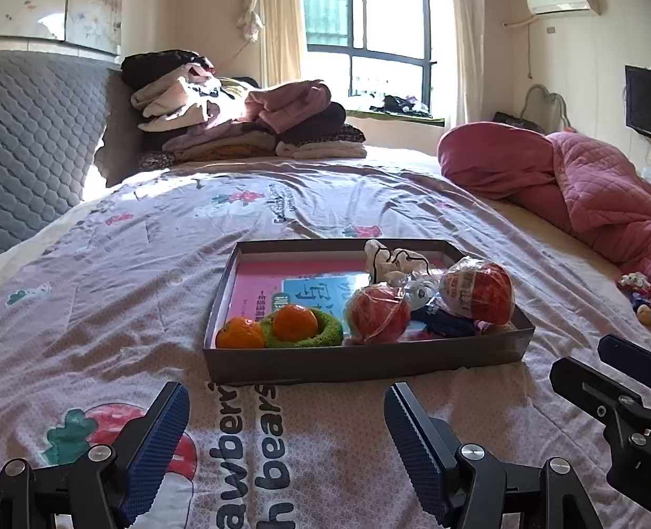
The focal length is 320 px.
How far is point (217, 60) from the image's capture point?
2289 millimetres

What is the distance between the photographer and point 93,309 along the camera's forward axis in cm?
29.7

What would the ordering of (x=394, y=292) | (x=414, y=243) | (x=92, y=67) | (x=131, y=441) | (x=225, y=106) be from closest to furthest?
(x=131, y=441)
(x=394, y=292)
(x=414, y=243)
(x=92, y=67)
(x=225, y=106)

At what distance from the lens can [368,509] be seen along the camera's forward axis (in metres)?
0.15

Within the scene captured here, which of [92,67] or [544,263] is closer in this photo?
[544,263]

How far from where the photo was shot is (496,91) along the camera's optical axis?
8.726ft

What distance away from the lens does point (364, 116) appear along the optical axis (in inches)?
109.69

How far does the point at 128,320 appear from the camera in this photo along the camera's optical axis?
28.9 cm

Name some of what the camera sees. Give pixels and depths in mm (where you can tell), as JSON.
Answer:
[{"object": "white cloth toy", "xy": [392, 261], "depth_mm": 345}, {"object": "green ring", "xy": [321, 334]}, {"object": "shallow grey box", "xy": [368, 359], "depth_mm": 241}, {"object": "dark blue wrapper", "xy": [444, 320], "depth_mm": 288}]

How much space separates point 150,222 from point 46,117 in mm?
591

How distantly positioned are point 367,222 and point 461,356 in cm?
37.4

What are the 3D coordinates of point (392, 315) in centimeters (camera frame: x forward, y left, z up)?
(23.3, -4.9, -3.7)

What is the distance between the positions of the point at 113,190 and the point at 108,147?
13.51 inches

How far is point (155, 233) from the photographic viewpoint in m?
0.51

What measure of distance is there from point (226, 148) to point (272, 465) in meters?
1.31

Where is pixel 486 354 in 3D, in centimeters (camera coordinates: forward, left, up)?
(26.1, -14.8, -7.6)

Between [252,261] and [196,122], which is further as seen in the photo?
[196,122]

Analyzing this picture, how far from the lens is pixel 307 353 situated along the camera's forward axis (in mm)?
233
